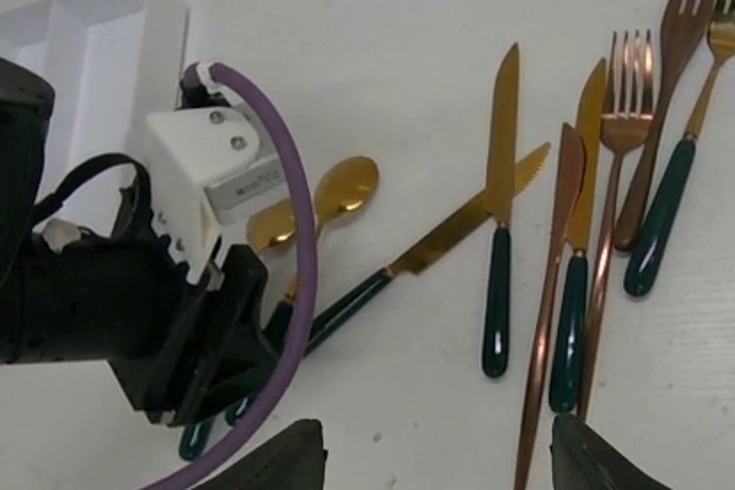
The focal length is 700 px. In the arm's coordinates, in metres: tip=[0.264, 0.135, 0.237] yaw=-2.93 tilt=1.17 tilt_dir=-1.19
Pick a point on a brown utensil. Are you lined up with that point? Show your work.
Brown utensil: pixel (689, 11)
Going straight down, the gripper lands at: (618, 485)
Gap right in the image ~ 0.058 m
Gap up in the image ~ 0.244 m
Image right, in the arm's axes = (cos(yaw), sin(yaw)) = (cos(-2.93), sin(-2.93)) = (-0.978, -0.210)
Image up, in the arm's axes = (-sin(yaw), cos(yaw)) = (0.210, -0.978)
Move = gap right * image right + gap up * image up = 0.058 * (-0.978, -0.210) + 0.244 * (0.210, -0.978) = (-0.005, -0.251) m
Goal = tip + move = (0.264, 0.135) + (-0.005, -0.251) = (0.259, -0.116) m
Length of the move = sqrt((-0.005)**2 + (-0.251)**2) = 0.251 m
Lined up (within 0.02 m)? 0.251 >= 0.02, so no
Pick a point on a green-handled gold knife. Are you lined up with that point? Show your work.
Green-handled gold knife: pixel (567, 370)
Going straight down, the gripper lands at: (618, 485)
Gap right in the image ~ -0.020 m
Gap up in the image ~ 0.058 m
Image right, in the arm's axes = (cos(yaw), sin(yaw)) = (cos(-2.93), sin(-2.93)) = (-0.978, -0.210)
Image up, in the arm's axes = (-sin(yaw), cos(yaw)) = (0.210, -0.978)
Move = gap right * image right + gap up * image up = -0.020 * (-0.978, -0.210) + 0.058 * (0.210, -0.978) = (0.032, -0.053) m
Goal = tip + move = (0.264, 0.135) + (0.032, -0.053) = (0.296, 0.082) m
Length of the move = sqrt(0.032**2 + (-0.053)**2) = 0.062 m
Lined up (within 0.02 m)? 0.062 >= 0.02, so no
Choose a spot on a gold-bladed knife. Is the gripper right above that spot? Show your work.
Gold-bladed knife: pixel (503, 123)
Going straight down, the gripper lands at: (618, 485)
Gap right in the image ~ -0.049 m
Gap up in the image ~ 0.205 m
Image right, in the arm's axes = (cos(yaw), sin(yaw)) = (cos(-2.93), sin(-2.93)) = (-0.978, -0.210)
Image up, in the arm's axes = (-sin(yaw), cos(yaw)) = (0.210, -0.978)
Move = gap right * image right + gap up * image up = -0.049 * (-0.978, -0.210) + 0.205 * (0.210, -0.978) = (0.091, -0.190) m
Goal = tip + move = (0.264, 0.135) + (0.091, -0.190) = (0.355, -0.055) m
Length of the move = sqrt(0.091**2 + (-0.190)**2) = 0.211 m
Lined up (within 0.02 m)? 0.211 >= 0.02, so no
